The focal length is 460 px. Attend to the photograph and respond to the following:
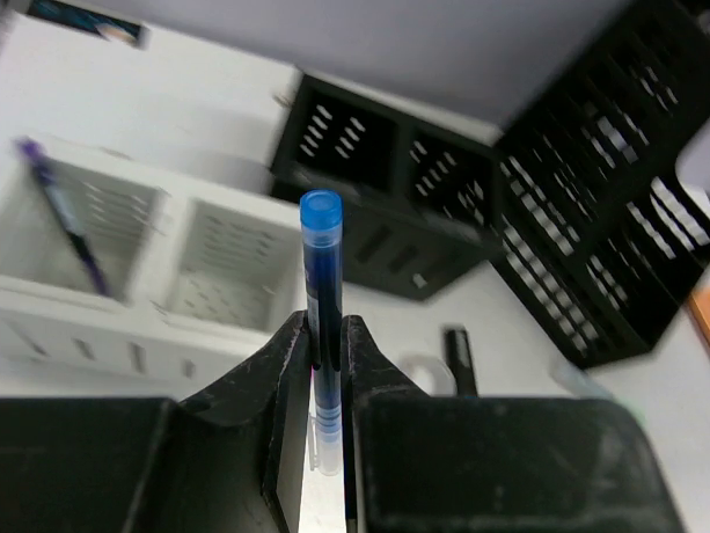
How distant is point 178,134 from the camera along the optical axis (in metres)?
0.442

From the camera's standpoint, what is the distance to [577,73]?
36.4 cm

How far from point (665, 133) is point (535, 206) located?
13.1 cm

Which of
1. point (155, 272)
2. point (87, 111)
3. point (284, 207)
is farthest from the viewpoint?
point (87, 111)

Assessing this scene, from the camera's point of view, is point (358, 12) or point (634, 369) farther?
point (634, 369)

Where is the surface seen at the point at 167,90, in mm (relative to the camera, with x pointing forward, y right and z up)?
(458, -191, 178)

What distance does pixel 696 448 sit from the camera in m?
0.523

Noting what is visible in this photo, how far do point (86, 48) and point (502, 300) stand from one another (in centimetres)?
50.3

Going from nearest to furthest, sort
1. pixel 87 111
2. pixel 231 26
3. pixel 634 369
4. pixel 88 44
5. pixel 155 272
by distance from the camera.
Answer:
1. pixel 155 272
2. pixel 87 111
3. pixel 88 44
4. pixel 231 26
5. pixel 634 369

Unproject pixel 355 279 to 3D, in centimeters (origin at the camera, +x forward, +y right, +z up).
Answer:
(42.9, 0.0, -1.3)

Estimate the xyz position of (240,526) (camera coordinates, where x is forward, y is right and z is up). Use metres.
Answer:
(0.062, -0.016, -0.036)

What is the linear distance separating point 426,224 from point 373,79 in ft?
1.005

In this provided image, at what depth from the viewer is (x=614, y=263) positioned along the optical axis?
1.851ft

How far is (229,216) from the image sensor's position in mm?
292

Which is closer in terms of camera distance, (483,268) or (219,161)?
(219,161)

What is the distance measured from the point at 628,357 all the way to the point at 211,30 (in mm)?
557

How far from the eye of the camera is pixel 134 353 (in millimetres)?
269

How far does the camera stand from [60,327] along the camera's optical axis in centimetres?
23.5

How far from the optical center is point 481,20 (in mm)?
502

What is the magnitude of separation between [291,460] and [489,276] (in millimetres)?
453

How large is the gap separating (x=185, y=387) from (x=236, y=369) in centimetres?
27.6

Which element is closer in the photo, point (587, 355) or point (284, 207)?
point (284, 207)

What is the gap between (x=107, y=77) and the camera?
0.438 metres
